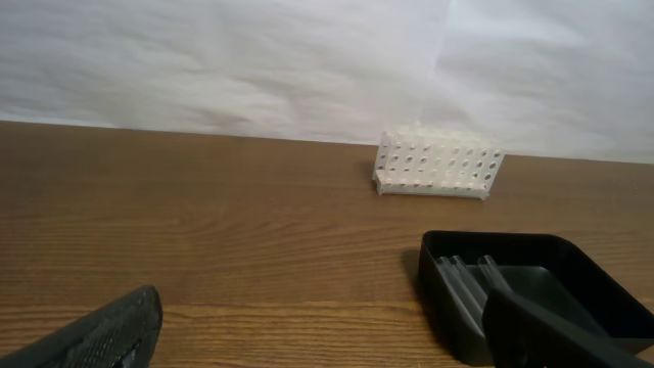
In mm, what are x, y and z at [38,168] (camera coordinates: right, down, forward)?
(-389, -23, 451)

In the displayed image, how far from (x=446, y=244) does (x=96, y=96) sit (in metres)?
0.601

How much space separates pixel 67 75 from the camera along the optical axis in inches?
21.33

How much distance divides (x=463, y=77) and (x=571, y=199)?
0.283 metres

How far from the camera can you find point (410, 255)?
0.386 metres

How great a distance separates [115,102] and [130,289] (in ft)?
1.337

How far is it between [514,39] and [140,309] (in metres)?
0.699

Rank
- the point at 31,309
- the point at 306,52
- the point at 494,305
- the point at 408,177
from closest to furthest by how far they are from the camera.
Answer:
the point at 494,305
the point at 31,309
the point at 408,177
the point at 306,52

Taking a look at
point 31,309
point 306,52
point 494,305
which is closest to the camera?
point 494,305

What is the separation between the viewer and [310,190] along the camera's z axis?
483 millimetres

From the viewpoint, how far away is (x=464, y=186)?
1.668 ft

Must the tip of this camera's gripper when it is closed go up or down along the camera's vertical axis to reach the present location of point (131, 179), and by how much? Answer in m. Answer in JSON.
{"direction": "up", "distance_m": 0.044}

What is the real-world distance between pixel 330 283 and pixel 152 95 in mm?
463

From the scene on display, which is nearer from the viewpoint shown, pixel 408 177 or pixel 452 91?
pixel 408 177

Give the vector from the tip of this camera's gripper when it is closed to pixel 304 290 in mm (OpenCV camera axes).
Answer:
(-17, 67, 224)

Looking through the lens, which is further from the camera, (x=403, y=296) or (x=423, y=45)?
(x=423, y=45)

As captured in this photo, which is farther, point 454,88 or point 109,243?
point 454,88

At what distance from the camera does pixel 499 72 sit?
61.2 centimetres

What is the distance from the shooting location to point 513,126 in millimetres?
674

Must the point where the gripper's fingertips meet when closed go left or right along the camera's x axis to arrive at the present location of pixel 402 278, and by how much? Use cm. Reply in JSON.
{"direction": "right", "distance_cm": 8.6}

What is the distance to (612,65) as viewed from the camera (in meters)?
0.628

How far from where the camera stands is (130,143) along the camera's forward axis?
21.36 inches

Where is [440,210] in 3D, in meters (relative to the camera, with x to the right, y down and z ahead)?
(0.175, 0.037, 0.482)

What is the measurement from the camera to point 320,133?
2.098 ft

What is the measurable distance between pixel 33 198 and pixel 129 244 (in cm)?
15.8

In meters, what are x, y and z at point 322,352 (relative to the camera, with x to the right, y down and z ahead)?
(0.001, 0.136, 0.268)

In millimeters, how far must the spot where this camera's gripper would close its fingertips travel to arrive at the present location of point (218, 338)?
209
